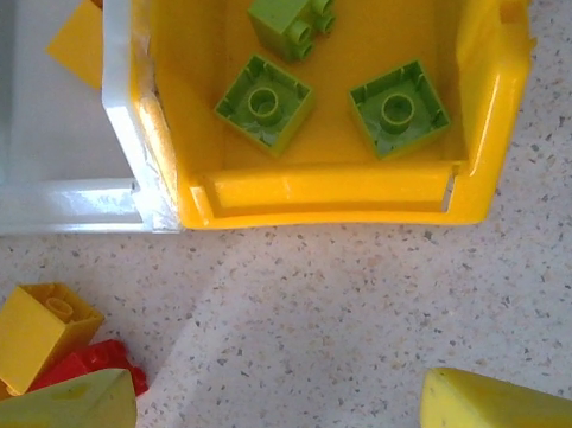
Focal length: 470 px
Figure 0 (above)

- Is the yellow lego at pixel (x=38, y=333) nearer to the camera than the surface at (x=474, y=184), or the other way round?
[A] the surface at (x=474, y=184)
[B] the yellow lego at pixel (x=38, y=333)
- A
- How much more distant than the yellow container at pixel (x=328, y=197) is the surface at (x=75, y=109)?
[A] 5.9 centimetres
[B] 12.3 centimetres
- A
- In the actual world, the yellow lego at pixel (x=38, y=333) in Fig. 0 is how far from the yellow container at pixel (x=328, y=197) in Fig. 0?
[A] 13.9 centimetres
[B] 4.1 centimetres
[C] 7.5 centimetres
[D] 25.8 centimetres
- A
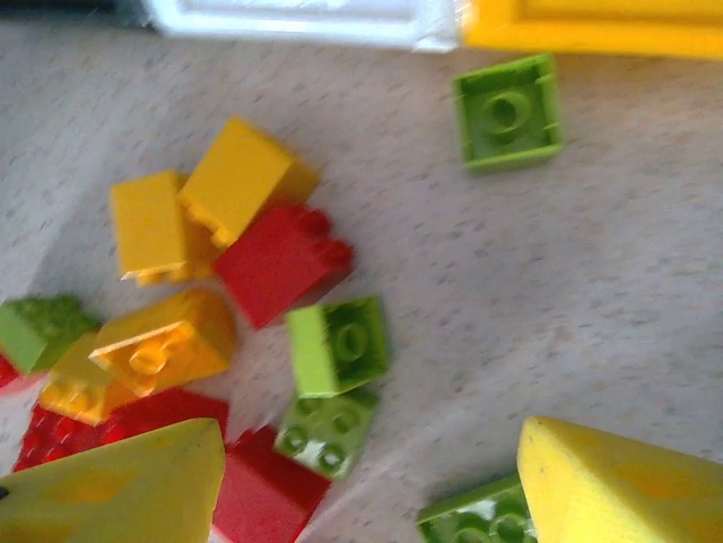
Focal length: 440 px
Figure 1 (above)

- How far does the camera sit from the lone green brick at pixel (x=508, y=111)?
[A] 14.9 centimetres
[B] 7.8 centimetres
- A
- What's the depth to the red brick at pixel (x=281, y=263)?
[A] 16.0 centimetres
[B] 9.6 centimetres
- A
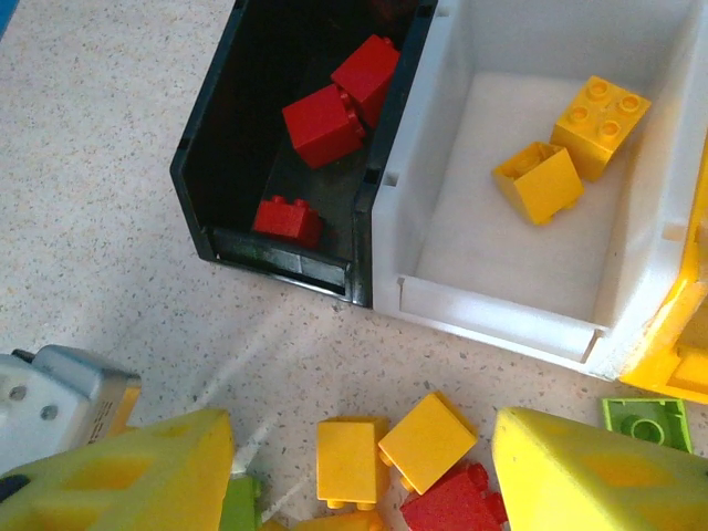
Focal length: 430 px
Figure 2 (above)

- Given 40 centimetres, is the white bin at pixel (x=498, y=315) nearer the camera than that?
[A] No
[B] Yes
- B
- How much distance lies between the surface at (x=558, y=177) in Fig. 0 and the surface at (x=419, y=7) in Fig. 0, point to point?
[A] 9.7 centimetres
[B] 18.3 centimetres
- A
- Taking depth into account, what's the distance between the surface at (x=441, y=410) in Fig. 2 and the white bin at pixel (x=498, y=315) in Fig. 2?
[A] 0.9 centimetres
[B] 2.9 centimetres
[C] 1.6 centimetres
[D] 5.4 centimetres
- D
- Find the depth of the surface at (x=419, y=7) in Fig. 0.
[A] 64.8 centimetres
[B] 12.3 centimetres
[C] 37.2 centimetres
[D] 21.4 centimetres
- D
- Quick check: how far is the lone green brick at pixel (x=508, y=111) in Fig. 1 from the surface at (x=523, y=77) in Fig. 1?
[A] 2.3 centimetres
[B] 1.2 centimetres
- B
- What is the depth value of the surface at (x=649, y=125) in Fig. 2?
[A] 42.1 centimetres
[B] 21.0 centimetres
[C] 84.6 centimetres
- B
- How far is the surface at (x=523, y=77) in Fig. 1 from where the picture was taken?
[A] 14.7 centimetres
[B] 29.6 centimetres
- A
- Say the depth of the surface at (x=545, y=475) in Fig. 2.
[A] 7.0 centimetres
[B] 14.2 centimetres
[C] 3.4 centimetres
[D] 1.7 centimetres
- A
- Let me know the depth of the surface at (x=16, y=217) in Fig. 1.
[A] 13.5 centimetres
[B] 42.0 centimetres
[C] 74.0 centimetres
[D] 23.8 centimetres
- D
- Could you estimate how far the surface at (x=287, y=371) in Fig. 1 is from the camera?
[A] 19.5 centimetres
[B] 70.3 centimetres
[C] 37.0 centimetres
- A
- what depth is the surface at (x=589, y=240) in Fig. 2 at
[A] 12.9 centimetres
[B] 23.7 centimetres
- B
